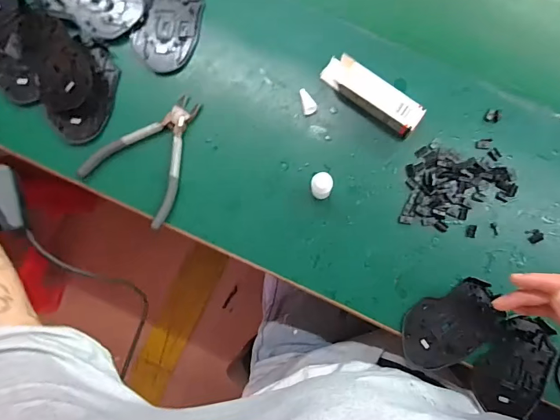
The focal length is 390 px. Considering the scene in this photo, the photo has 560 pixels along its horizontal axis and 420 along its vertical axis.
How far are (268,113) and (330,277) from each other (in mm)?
199

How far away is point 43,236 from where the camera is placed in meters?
1.134

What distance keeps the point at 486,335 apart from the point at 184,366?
0.991 metres

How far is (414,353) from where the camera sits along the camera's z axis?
1.358 ft

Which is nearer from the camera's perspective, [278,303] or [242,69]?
[242,69]

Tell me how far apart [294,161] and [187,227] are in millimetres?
141

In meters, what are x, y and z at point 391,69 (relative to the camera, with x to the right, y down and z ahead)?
(0.130, -0.162, 0.455)

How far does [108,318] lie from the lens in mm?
1202

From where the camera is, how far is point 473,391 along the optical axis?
40.6 centimetres

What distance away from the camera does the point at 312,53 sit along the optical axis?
46.0 centimetres

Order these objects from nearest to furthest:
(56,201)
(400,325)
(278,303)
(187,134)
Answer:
(400,325) → (187,134) → (278,303) → (56,201)

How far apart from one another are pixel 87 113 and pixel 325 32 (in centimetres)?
28.8

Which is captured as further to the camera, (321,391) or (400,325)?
(400,325)

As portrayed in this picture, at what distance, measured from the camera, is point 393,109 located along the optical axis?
1.375ft

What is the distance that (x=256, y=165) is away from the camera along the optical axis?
455mm

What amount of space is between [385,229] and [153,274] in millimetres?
940

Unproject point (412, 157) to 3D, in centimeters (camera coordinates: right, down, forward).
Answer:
(15.0, -5.8, 43.7)

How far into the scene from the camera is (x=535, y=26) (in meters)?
0.468

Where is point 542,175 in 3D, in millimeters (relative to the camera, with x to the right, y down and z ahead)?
(296, -39, 423)

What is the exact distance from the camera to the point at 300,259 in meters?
0.439

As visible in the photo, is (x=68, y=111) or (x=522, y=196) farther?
(x=68, y=111)

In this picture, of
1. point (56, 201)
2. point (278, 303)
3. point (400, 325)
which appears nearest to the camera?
point (400, 325)

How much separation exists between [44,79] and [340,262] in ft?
1.293
